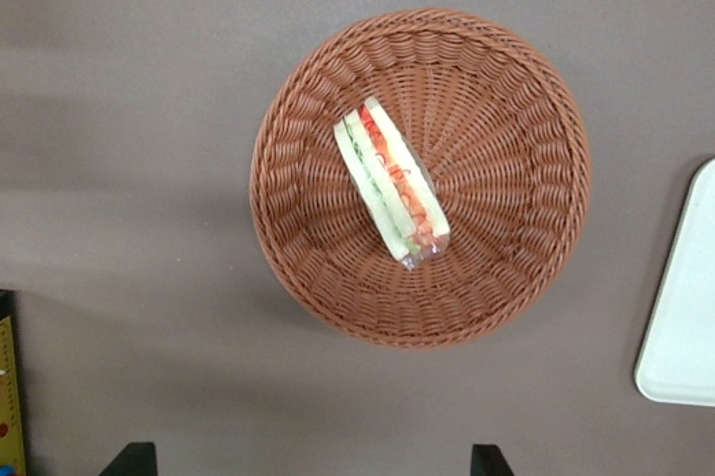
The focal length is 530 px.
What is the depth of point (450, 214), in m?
0.505
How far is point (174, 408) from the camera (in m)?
0.593
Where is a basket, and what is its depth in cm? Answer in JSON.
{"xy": [481, 103], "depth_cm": 47.5}
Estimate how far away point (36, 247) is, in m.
0.535
